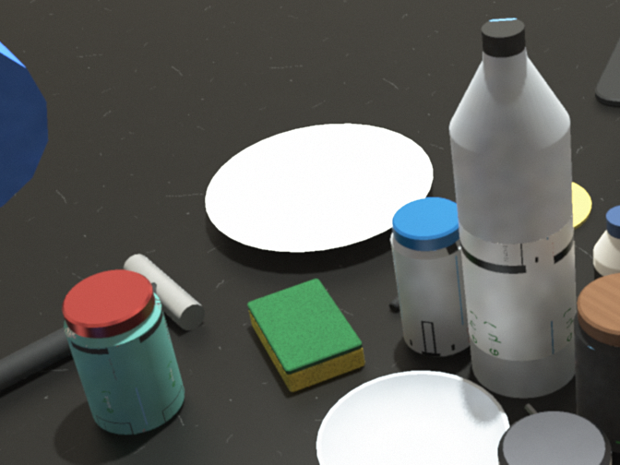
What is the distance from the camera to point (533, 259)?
3.102 ft

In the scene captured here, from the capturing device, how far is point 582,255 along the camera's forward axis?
1.17 metres

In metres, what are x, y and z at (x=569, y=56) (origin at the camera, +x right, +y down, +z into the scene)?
(0.305, -0.206, 1.480)

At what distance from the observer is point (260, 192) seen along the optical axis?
1.33 meters

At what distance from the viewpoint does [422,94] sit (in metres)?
1.46

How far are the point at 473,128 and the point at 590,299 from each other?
0.502 feet

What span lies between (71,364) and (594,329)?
0.49 m

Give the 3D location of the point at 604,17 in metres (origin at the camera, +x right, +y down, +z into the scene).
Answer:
(0.362, -0.263, 1.547)

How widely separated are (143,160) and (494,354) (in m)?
0.56

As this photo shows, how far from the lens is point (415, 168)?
1.30 m

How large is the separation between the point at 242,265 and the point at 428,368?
247 mm

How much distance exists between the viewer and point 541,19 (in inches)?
61.72

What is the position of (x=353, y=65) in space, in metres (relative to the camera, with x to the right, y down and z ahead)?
(0.053, -0.204, 1.541)

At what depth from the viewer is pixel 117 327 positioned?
992mm

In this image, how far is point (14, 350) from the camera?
46.33 inches

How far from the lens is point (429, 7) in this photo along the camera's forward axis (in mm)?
1641
